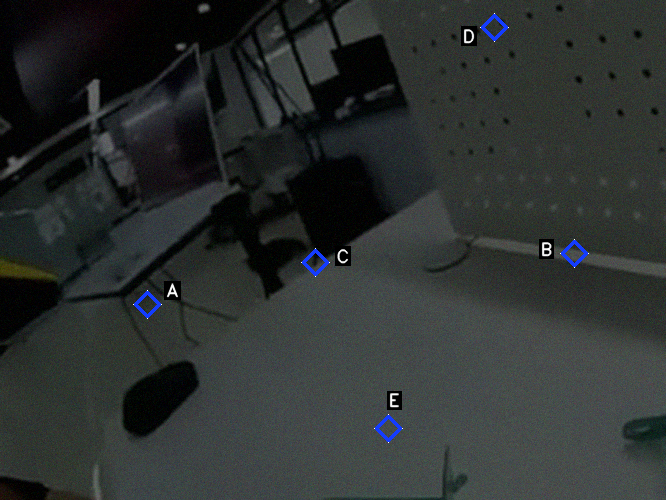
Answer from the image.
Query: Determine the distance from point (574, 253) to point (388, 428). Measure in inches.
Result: 8.7 inches
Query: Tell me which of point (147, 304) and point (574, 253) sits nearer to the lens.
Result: point (574, 253)
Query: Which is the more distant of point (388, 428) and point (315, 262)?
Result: point (315, 262)
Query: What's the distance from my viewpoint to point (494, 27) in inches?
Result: 12.0 inches
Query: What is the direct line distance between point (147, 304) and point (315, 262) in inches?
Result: 82.6 inches
